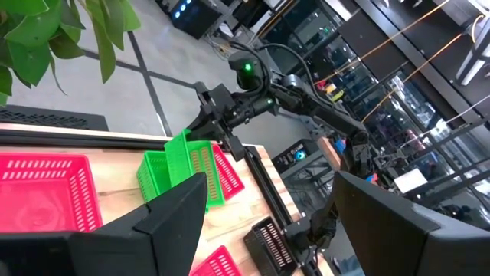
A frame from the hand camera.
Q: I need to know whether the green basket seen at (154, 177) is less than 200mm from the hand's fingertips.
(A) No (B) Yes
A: A
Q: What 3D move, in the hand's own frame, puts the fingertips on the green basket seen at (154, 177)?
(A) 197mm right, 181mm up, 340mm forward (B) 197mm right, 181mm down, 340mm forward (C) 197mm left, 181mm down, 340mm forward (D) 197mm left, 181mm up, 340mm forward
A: C
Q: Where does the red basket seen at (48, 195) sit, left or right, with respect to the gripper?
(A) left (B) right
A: A
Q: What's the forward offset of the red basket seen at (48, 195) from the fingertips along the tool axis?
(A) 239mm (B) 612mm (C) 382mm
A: A
